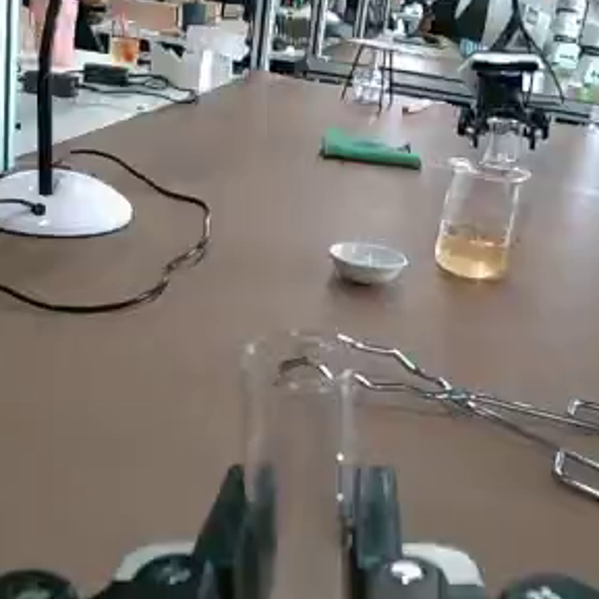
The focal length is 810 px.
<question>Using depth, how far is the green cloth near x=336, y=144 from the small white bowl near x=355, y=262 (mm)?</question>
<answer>About 549 mm</answer>
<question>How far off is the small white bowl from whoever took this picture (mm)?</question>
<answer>About 665 mm</answer>
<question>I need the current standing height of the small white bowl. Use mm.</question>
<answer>About 23 mm</answer>
